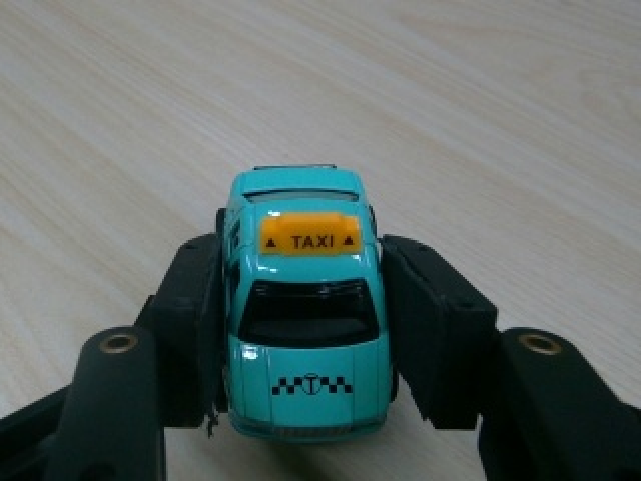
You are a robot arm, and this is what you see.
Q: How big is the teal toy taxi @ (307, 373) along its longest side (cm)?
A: Measured along its longest side, the teal toy taxi @ (307, 373) is about 5.3 centimetres.
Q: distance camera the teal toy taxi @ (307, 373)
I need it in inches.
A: The camera sees the teal toy taxi @ (307, 373) at a depth of 2.9 inches.
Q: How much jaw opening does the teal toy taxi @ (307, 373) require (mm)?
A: The teal toy taxi @ (307, 373) has a width of 28 millimetres.
